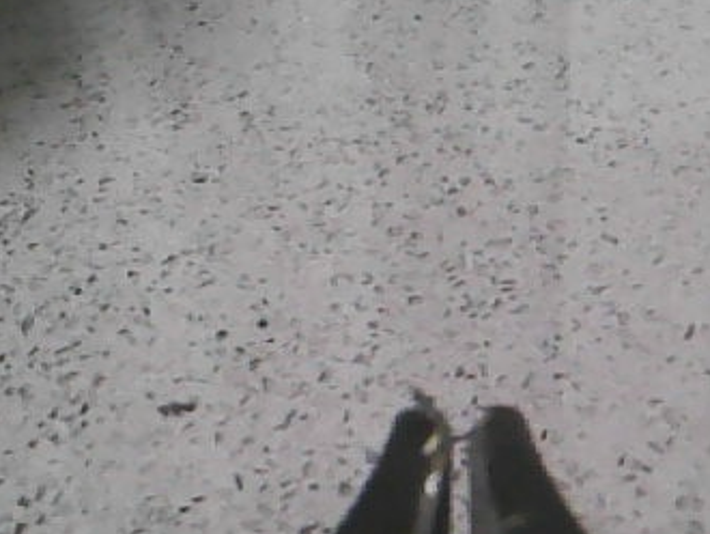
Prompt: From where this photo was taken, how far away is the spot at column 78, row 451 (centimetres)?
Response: Looks like 17.8 cm.

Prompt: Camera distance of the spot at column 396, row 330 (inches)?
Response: Approximately 7.6 in.

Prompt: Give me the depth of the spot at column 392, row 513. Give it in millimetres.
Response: The depth is 92 mm.

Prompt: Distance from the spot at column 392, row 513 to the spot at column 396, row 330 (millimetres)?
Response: That's roughly 101 mm.

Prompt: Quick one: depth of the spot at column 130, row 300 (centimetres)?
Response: The spot at column 130, row 300 sits about 20.6 cm away.

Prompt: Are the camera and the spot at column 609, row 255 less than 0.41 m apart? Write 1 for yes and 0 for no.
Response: 1

